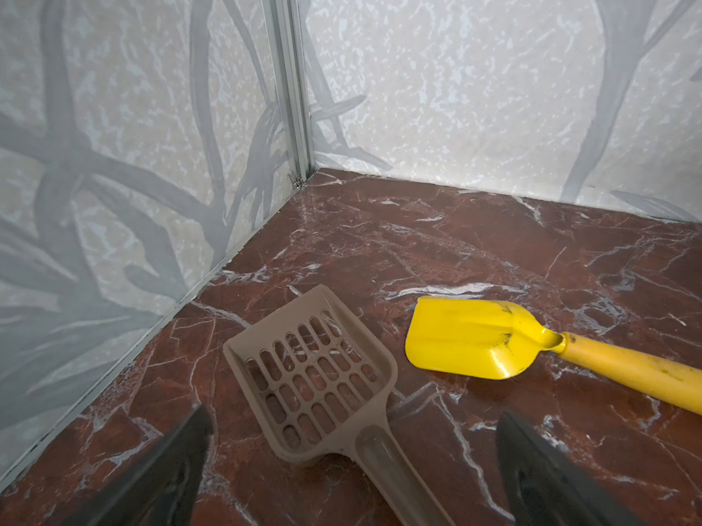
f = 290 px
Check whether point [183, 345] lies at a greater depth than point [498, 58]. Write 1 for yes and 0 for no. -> 0
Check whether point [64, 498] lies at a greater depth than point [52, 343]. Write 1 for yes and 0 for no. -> 0
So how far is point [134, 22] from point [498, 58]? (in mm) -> 366 millimetres
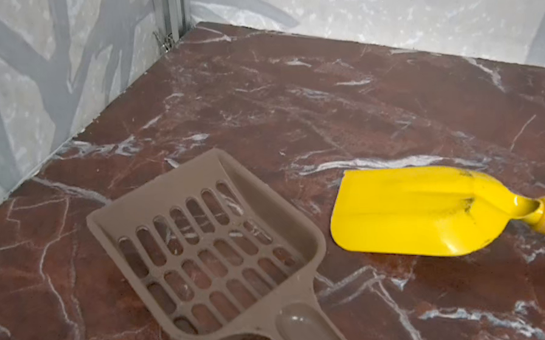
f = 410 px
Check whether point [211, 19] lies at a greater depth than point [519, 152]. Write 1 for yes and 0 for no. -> 1
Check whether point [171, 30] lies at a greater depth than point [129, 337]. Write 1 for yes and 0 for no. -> 1
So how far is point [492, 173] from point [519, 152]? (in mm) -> 36 millimetres
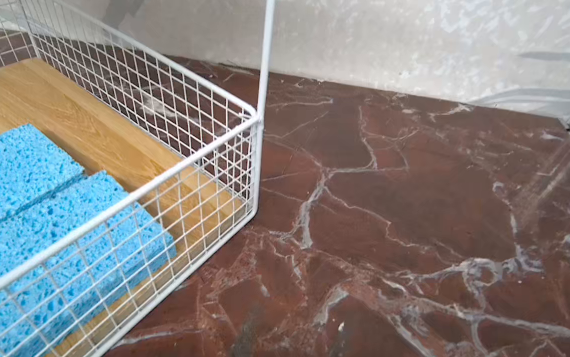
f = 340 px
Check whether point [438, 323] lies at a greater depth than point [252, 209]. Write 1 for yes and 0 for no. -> 0
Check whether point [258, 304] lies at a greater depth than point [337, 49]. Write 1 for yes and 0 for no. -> 0
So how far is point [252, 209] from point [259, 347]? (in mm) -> 90 millimetres
